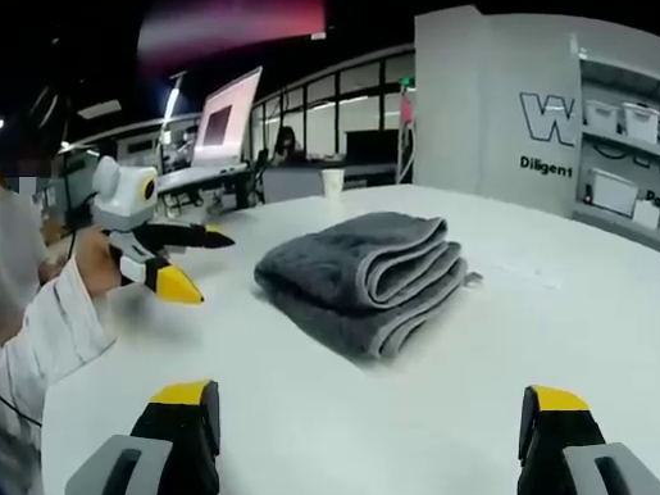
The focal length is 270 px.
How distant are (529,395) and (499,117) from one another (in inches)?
109.10

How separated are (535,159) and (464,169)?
0.744 meters

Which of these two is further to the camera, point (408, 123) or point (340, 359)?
point (408, 123)

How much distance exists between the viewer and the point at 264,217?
0.652m

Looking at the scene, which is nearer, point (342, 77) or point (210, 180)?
point (210, 180)

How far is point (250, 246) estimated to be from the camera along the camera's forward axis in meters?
0.458

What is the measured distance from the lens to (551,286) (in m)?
0.272

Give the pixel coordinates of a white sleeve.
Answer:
(28,317)

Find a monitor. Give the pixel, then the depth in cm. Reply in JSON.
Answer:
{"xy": [224, 112], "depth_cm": 63.7}

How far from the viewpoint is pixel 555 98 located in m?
1.505

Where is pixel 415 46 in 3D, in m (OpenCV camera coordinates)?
(0.854, -2.249, 2.281)

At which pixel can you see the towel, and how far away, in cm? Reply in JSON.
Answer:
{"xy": [365, 272], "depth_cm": 21.0}

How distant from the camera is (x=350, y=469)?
0.112m

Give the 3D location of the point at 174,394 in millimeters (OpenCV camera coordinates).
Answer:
(-64, 56, 83)

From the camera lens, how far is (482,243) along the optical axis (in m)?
0.433

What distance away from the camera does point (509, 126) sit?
6.395 feet

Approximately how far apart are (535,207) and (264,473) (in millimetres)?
2731

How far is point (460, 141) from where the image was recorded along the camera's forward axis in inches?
92.08

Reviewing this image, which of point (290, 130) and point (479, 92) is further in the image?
point (290, 130)

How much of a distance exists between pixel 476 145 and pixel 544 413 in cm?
277.9
